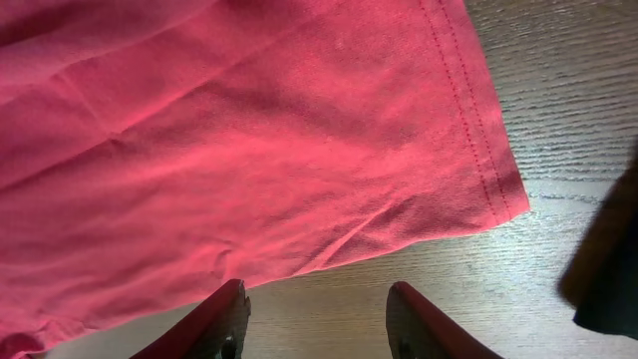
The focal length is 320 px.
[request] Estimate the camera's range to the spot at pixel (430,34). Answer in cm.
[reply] 12.7cm.
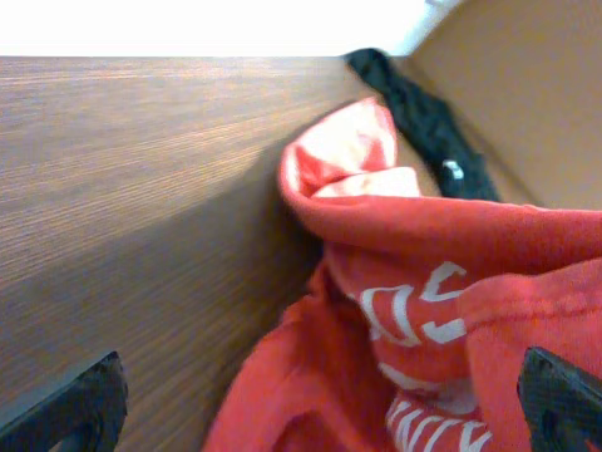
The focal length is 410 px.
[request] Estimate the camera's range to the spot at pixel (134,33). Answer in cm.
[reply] 33.6cm.
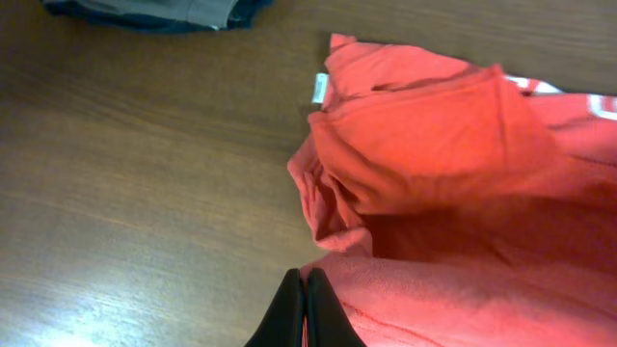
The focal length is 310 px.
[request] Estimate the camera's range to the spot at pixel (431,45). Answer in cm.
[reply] 32.1cm.
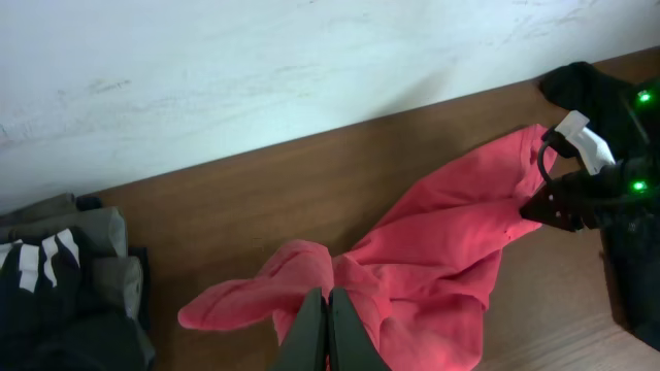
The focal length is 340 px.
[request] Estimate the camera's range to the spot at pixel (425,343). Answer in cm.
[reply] 37.1cm.
